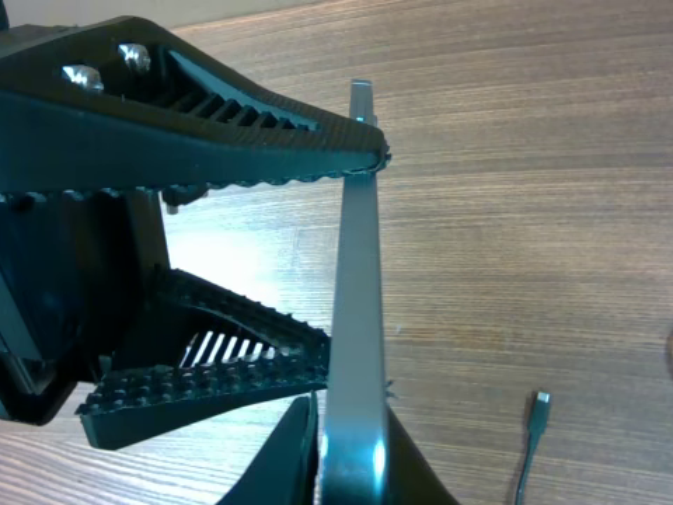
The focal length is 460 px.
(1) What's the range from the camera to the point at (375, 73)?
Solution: It's roughly 48.1 cm from the lens.
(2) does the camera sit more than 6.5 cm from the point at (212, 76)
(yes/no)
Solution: Yes.
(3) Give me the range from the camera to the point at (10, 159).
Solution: It's 8.2 cm away.
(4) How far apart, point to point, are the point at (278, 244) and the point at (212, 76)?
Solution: About 34.1 cm.
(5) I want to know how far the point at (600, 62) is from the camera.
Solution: The depth is 41.4 cm.
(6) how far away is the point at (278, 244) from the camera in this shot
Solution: 45.2 cm, roughly.
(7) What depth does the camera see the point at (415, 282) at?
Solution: Roughly 40.0 cm from the viewpoint.
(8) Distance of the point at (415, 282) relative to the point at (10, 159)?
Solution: They're about 34.6 cm apart.
